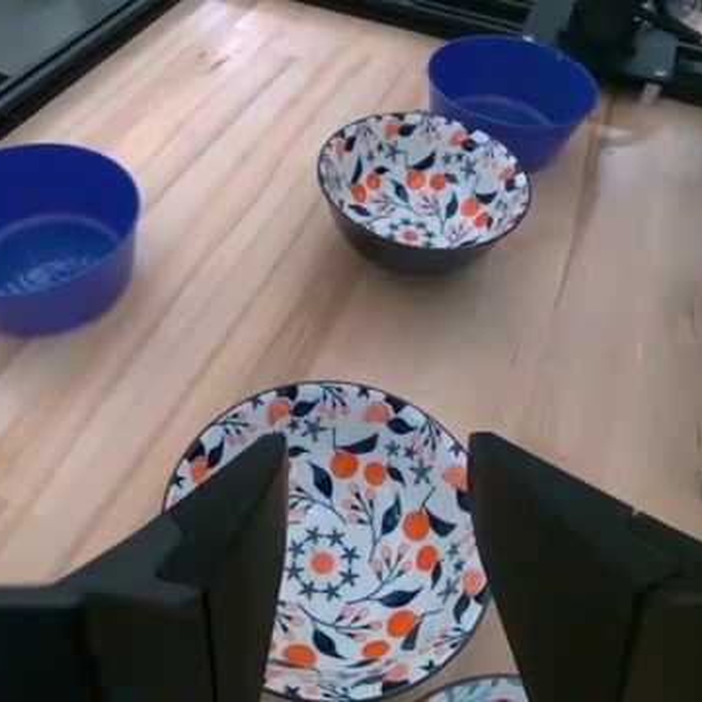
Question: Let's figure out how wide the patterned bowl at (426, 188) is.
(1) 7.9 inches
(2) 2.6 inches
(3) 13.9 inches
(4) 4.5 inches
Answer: 4

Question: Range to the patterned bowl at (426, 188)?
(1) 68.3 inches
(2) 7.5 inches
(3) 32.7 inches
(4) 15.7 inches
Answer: 4

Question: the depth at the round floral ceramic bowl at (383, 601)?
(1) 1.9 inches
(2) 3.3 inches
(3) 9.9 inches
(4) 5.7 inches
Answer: 3

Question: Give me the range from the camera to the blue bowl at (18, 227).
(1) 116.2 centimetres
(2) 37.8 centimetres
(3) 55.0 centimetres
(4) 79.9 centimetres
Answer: 2

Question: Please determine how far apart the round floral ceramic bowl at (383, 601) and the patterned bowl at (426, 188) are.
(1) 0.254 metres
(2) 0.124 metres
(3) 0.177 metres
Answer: 1

